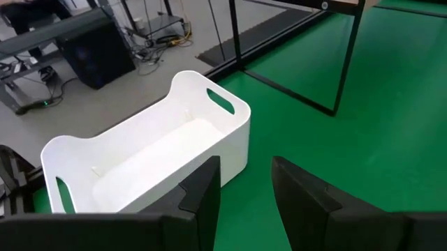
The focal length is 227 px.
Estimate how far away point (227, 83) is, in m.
0.409
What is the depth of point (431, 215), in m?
0.035
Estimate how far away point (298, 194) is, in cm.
7.5
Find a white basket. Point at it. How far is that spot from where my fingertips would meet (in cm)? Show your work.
Where the fingertips would meet: at (246, 167), depth: about 11.0 cm
White basket: at (150, 157), depth: about 30.6 cm
Ahead = object depth - fingertip depth = 30.6 - 11.0 = 19.6 cm
Right of the fingertips: about -11.0 cm
Down from the fingertips: about 2.1 cm
Straight-line distance = sqrt(ahead^2 + right^2 + down^2) = sqrt(19.6^2 + (-11.0)^2 + 2.1^2) = 22.6 cm
